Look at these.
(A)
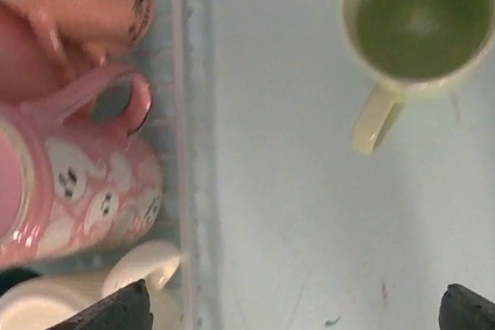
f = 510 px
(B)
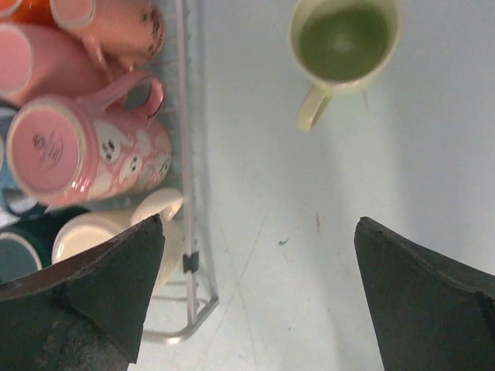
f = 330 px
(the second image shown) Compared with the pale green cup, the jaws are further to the left in the image.
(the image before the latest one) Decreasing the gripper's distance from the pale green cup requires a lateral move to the right.
